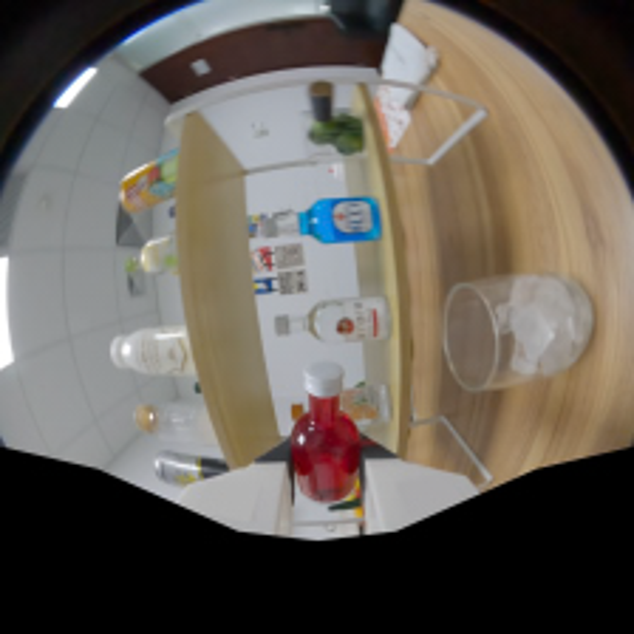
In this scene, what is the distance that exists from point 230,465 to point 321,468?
0.535 ft

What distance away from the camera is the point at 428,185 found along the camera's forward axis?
14.54 inches

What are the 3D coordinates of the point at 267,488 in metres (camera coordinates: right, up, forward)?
(-0.018, -0.060, 0.072)

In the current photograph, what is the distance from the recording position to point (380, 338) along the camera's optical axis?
0.678ft

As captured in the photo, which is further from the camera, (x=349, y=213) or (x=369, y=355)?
(x=369, y=355)

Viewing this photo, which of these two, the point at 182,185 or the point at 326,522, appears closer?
the point at 182,185

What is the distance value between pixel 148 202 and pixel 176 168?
6.6cm

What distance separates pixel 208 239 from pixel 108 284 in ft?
6.33

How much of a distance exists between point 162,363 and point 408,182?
554 mm

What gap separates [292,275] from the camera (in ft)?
6.53

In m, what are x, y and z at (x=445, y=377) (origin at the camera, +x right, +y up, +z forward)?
(0.241, -0.111, 0.411)

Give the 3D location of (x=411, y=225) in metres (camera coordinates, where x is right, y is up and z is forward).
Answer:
(0.213, 0.211, 0.501)

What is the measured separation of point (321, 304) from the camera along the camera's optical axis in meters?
0.21

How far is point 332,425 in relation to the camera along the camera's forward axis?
10.1 centimetres

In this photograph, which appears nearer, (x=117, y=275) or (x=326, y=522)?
(x=326, y=522)

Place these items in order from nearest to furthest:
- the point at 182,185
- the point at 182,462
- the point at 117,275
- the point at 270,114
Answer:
the point at 182,185
the point at 182,462
the point at 117,275
the point at 270,114

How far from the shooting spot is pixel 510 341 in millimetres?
91

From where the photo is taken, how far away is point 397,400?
196mm

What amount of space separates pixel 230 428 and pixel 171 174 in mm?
256

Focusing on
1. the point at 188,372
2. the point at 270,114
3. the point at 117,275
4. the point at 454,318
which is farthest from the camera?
the point at 270,114

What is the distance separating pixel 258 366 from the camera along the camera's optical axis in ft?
1.16

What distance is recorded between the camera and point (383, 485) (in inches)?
2.73

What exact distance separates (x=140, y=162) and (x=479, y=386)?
2751mm
